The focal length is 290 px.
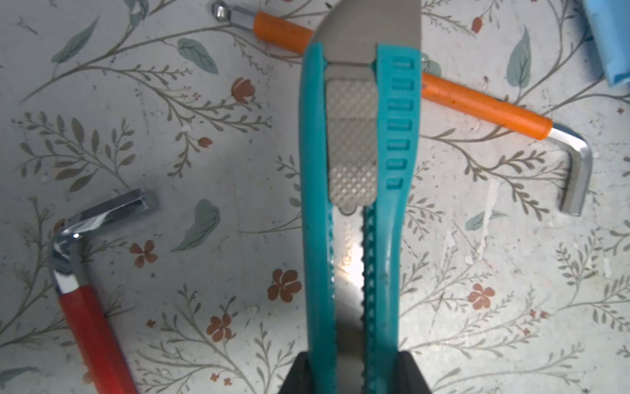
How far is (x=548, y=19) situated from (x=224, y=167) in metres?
0.193

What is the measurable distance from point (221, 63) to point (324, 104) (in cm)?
10.0

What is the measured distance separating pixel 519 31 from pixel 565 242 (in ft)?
0.372

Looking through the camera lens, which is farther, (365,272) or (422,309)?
(422,309)

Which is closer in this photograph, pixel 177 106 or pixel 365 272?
pixel 365 272

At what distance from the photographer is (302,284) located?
149 millimetres

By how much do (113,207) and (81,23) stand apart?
0.086 meters

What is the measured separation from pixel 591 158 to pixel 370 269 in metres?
0.149

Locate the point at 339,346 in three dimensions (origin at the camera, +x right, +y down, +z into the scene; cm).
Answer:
(0.8, 4.0, 8.3)

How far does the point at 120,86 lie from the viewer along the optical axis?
0.155 meters

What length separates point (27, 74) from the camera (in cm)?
15.6

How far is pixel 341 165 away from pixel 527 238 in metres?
0.132

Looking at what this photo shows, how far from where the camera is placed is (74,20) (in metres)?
0.157

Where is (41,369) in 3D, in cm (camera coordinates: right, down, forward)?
(-12.6, 7.6, 15.2)

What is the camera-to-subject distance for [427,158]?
0.149 meters

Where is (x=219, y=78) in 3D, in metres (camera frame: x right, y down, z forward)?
(-0.046, -0.055, 0.154)

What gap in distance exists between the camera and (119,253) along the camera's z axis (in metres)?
0.153

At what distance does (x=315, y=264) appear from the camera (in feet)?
0.264

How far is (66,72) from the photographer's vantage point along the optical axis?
6.14 inches

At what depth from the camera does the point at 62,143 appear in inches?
6.10
